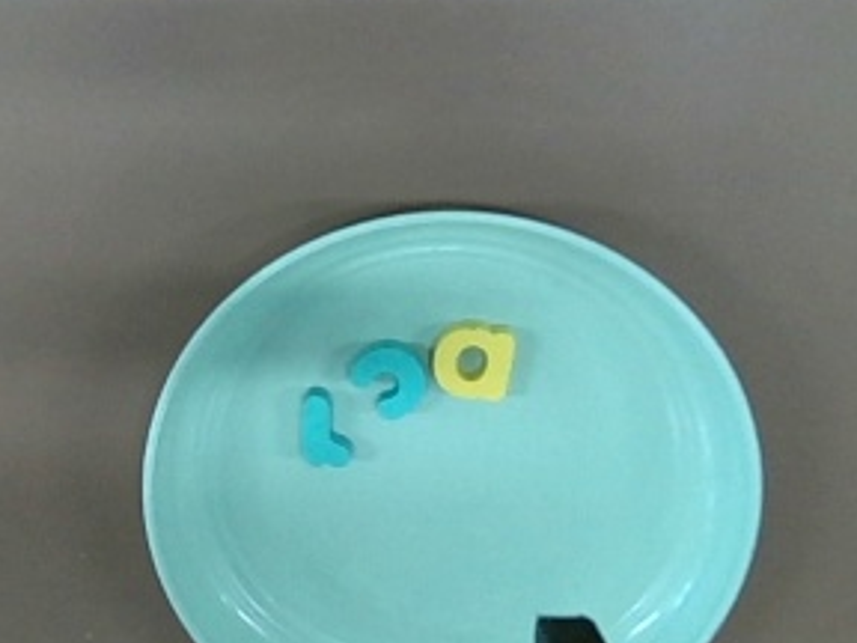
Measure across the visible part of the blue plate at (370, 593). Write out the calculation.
Real size ≈ 19.5 cm
Opposite edges: (176, 607), (724, 359)
Apparent size = √((724 - 176)² + (607 - 359)²) = 602 px
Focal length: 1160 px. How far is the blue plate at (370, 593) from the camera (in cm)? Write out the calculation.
Distance from the camera = focal length · real size / apparent size = 1160 · 19.5 / 602 = 37.6 cm
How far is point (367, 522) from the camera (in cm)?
39.7
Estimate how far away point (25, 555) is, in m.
0.417
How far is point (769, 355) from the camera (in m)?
0.378
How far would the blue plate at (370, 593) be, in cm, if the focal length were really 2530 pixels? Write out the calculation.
Distance from the camera = focal length · real size / apparent size = 2530 · 19.5 / 602 = 82.0 cm
